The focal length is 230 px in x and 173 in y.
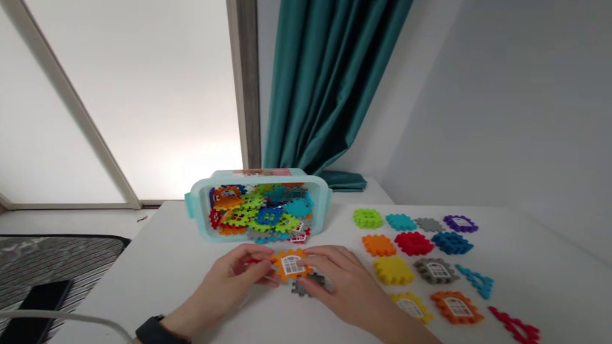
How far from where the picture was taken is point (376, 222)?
506 mm

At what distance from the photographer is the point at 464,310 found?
35.5cm

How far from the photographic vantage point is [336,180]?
1.158 metres

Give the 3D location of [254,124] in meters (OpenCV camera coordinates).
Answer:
(-0.234, -0.278, 1.038)

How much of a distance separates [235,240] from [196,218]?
0.096 metres

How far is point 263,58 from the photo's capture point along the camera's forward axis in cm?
88.6

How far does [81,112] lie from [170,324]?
1244 mm

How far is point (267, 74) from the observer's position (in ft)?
3.050

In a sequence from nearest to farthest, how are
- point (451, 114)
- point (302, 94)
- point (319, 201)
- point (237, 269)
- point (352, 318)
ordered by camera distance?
point (352, 318)
point (237, 269)
point (319, 201)
point (302, 94)
point (451, 114)

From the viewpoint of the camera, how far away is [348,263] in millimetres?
299

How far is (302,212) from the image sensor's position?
0.480 meters

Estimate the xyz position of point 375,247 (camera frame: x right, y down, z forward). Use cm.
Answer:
(12.9, 19.2, 44.6)

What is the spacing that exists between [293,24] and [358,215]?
721 mm

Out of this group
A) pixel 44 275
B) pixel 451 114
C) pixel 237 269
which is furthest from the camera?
pixel 451 114

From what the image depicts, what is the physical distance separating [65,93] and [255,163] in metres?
0.866

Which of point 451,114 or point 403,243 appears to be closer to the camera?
point 403,243

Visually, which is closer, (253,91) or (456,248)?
(456,248)

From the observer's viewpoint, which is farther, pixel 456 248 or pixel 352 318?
pixel 456 248

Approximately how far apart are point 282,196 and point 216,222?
15.6 cm

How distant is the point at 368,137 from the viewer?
1.186m

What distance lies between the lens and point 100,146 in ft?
3.569

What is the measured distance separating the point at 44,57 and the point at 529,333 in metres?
1.596

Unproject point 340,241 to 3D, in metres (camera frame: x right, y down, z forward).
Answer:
(0.069, 0.191, 0.475)
